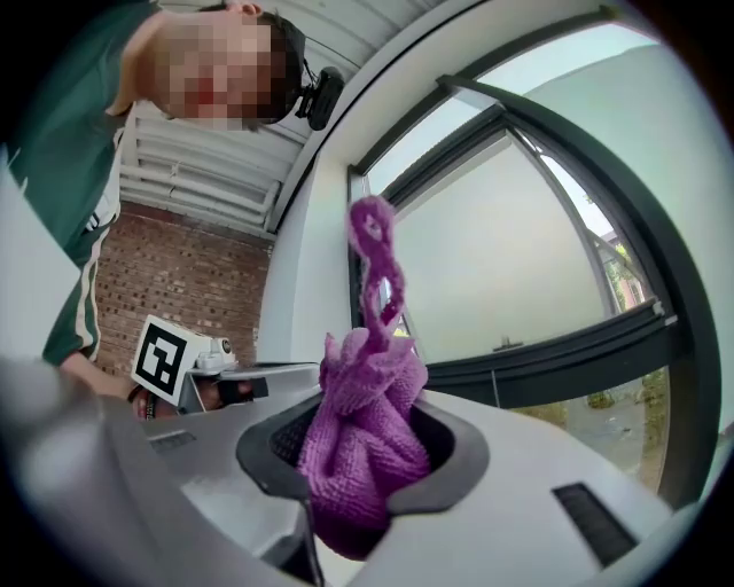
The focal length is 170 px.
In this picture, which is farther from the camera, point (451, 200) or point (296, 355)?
point (451, 200)

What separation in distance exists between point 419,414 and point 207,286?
179.1cm

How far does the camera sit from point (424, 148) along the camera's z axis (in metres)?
0.751

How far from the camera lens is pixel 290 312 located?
1.958 ft

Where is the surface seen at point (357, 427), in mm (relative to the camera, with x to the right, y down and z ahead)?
(-4, 59, 68)

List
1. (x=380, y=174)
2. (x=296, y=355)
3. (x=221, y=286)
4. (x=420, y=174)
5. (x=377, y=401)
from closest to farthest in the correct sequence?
(x=377, y=401) < (x=296, y=355) < (x=420, y=174) < (x=380, y=174) < (x=221, y=286)

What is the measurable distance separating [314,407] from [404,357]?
0.169ft

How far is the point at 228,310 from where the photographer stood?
1254 millimetres

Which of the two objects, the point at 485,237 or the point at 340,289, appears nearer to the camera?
the point at 485,237

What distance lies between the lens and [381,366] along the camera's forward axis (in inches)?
3.05

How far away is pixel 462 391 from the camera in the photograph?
0.365 m

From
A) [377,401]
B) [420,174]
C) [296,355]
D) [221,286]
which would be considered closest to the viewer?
[377,401]

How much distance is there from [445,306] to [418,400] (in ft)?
2.122

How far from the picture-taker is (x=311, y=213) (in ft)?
2.525

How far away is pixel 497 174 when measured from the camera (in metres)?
0.469

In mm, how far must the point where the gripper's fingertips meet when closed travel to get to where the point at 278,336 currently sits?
717

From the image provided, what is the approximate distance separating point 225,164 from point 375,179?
1502 mm

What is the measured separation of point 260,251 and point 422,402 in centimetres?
198.6

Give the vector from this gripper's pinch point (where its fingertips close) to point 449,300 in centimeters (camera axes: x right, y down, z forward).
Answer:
(33.3, -4.1, 53.9)

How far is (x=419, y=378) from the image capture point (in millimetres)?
82

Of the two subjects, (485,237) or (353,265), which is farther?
(353,265)

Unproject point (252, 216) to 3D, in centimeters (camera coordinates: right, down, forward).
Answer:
(-106.7, -77.0, 137.2)

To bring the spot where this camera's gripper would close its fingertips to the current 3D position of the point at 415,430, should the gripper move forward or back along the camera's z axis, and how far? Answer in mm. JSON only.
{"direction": "back", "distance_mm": 36}

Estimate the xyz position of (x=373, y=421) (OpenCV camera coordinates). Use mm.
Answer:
(3, 54, 67)

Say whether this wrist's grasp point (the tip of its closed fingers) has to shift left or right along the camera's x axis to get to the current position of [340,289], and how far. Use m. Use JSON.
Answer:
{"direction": "left", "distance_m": 0.106}

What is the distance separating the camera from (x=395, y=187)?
684mm

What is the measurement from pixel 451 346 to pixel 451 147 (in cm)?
77.2
